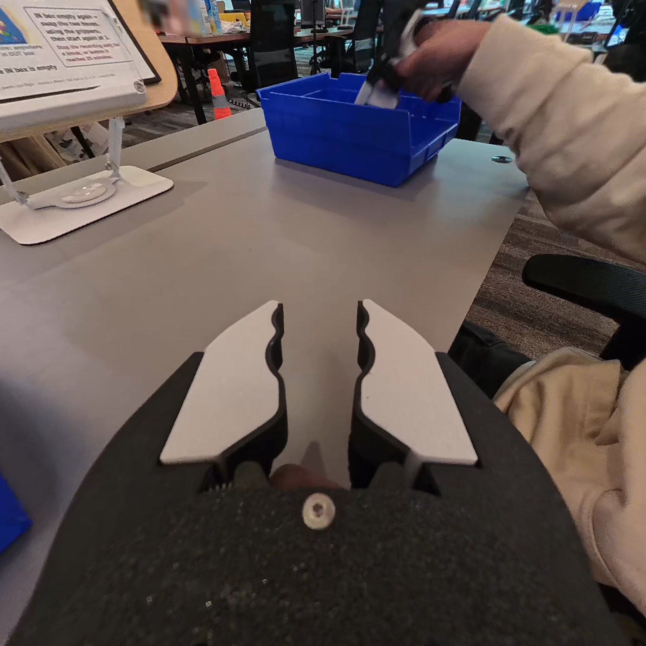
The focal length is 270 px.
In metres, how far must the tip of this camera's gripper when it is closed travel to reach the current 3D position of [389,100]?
0.449

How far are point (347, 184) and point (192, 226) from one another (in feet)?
0.829

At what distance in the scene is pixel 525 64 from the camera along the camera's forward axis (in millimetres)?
305

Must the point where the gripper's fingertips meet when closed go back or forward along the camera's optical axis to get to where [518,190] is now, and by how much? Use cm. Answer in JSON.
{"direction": "forward", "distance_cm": 27.7}

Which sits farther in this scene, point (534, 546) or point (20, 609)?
point (20, 609)

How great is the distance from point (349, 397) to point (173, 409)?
0.150 m

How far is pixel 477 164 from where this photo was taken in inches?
19.32

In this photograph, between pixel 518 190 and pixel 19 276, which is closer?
pixel 19 276

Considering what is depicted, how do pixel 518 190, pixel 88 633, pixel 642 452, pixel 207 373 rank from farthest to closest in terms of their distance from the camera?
pixel 518 190 > pixel 642 452 > pixel 207 373 > pixel 88 633

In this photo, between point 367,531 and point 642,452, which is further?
point 642,452

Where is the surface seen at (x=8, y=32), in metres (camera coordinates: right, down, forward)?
(-0.321, -0.296, 0.276)

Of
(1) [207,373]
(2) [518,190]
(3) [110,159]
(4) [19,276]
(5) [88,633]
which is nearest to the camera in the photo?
(5) [88,633]

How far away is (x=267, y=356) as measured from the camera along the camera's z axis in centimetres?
9.1

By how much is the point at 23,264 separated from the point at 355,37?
12.476 ft

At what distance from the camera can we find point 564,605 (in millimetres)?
42

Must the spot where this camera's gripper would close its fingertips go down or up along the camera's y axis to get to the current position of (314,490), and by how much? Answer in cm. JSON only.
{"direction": "down", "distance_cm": 4.2}

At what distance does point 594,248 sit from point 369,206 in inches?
72.86

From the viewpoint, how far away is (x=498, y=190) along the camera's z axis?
1.391 feet

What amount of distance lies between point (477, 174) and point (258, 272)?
0.423 meters

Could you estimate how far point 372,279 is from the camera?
29.3 cm

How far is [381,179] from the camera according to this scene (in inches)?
17.17

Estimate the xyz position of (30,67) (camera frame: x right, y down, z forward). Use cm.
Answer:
(-30.9, -27.0, 28.7)

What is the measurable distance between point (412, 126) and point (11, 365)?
671 mm

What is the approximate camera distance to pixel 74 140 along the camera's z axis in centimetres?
176.7

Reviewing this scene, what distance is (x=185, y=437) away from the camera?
6.5cm

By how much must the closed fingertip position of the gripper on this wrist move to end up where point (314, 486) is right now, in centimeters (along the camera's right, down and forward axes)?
(-0.4, 11.0, 2.4)

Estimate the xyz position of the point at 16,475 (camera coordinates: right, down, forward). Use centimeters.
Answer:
(-19.9, 9.9, 17.6)
